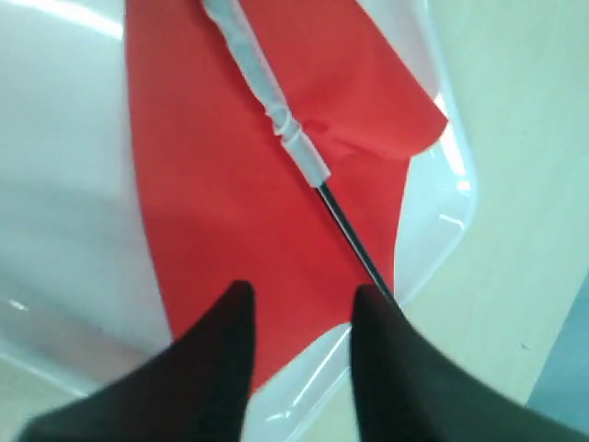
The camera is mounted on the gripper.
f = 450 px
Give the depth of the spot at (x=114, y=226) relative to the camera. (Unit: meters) Approximately 0.174 m.
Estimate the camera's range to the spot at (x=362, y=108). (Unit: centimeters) Roughly 22.4 cm from the viewpoint.
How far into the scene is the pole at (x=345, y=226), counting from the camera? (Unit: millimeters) Close to 246 mm.
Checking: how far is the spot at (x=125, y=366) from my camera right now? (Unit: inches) Close to 7.7 in.
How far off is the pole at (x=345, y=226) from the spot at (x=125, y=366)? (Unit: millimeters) Straight line: 126 mm.
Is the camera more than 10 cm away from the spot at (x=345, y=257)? Yep.
